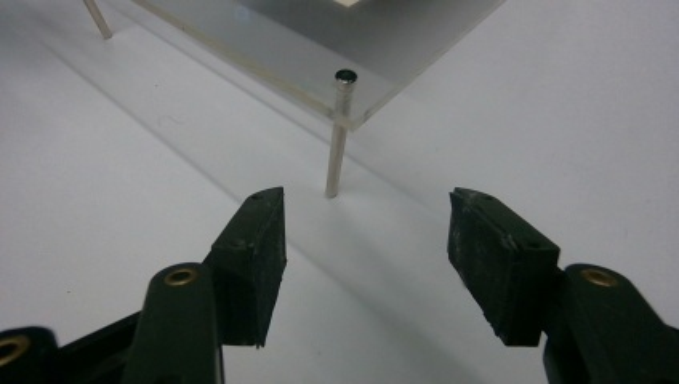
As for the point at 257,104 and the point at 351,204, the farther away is the point at 257,104.
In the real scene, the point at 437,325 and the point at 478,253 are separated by 3 inches, point to point.
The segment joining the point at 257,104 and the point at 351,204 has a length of 3 inches.
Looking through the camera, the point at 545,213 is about 6 inches away.
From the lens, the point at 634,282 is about 6 inches away.
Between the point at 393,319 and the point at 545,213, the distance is 3 inches.
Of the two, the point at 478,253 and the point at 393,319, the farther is the point at 393,319.
